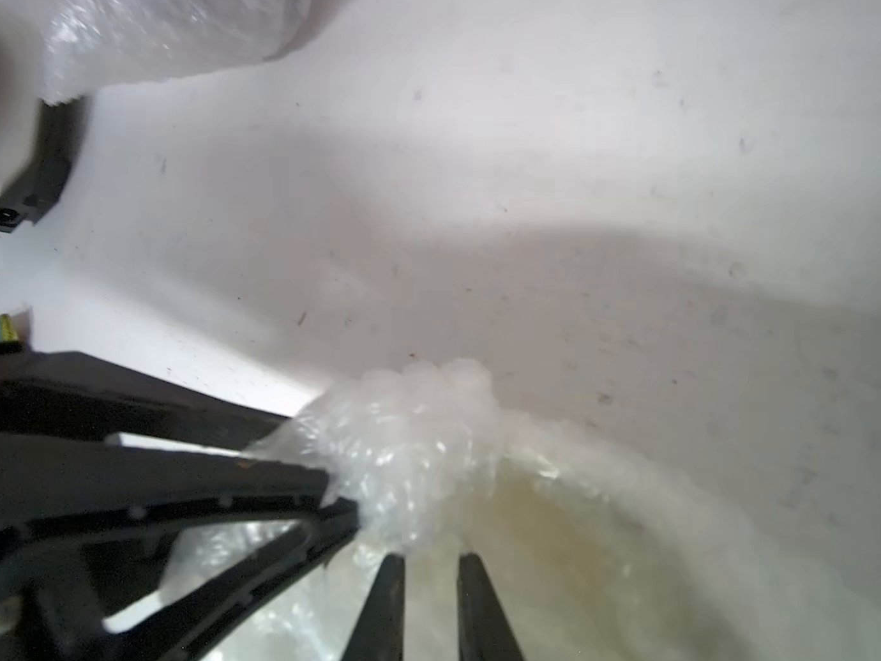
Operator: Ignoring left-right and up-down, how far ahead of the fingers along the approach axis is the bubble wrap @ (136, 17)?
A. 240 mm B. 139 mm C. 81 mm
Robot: B.
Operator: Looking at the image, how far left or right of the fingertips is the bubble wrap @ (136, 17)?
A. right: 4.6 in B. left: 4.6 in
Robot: B.
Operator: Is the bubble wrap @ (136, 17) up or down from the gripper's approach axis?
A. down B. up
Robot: B.
